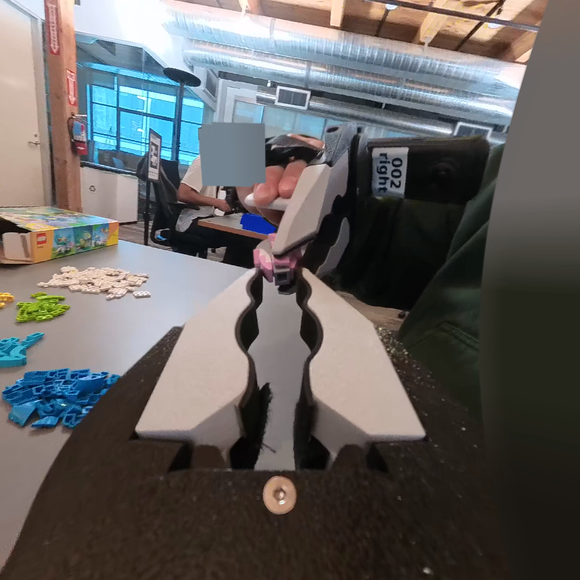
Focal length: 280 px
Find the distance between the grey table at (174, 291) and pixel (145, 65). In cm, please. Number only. 573.8
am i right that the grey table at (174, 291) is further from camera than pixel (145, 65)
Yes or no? no
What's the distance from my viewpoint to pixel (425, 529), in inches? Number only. 1.8
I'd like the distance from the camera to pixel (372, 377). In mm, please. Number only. 78
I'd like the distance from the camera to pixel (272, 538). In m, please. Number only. 0.043
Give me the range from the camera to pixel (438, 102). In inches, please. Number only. 181.6
